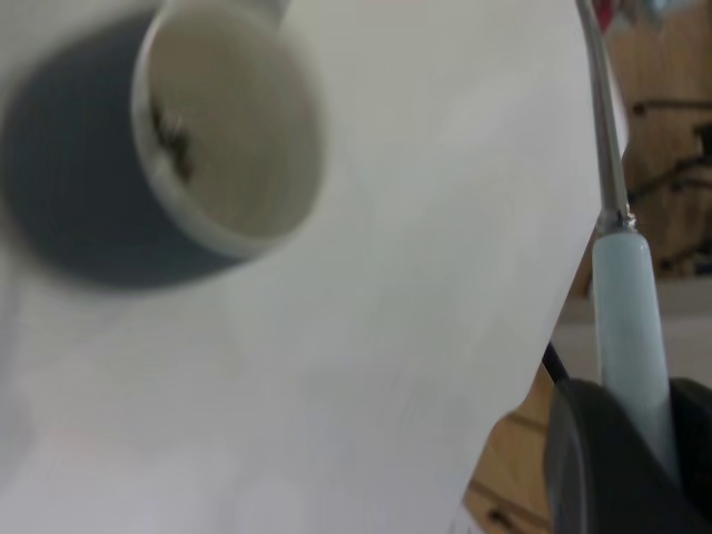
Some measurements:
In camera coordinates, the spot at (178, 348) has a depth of 30.2 cm.
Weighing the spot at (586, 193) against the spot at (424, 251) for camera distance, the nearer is the spot at (424, 251).
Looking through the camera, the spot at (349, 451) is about 37.8 cm away.
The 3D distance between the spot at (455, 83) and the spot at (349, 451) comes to 28.2 cm.
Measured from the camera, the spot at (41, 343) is 25.8 cm away.
